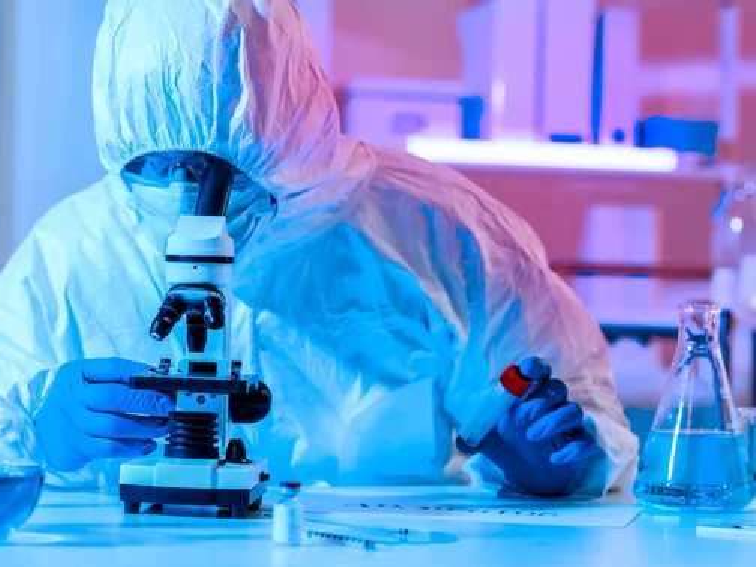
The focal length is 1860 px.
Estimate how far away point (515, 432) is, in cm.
160.6
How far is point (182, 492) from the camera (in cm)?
145.1
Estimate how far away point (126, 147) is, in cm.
159.3
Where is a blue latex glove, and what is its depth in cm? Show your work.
Location: (98, 414)
Endpoints: (38, 429), (170, 396)
Size in pixels = √((170 - 38)² + (429 - 396)²) = 136 px
Actual size ≈ 11.3 cm
Depth = focal length · actual size / size in pixels = 1860 · 11.3 / 136 = 154.5 cm
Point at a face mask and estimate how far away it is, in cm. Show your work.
Location: (185, 200)
Endpoints: (128, 186), (273, 216)
Size in pixels = √((273 - 128)² + (216 - 186)²) = 148 px
Actual size ≈ 13.2 cm
Depth = focal length · actual size / size in pixels = 1860 · 13.2 / 148 = 165.9 cm
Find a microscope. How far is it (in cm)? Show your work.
Location: (200, 374)
Endpoints: (197, 506), (206, 158)
Size in pixels = √((206 - 197)² + (506 - 158)²) = 348 px
Actual size ≈ 27.2 cm
Depth = focal length · actual size / size in pixels = 1860 · 27.2 / 348 = 145.4 cm
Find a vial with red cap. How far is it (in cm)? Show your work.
Location: (503, 398)
Endpoints: (459, 440), (542, 359)
Size in pixels = √((542 - 459)² + (440 - 359)²) = 116 px
Actual size ≈ 10.0 cm
Depth = focal length · actual size / size in pixels = 1860 · 10.0 / 116 = 160.3 cm
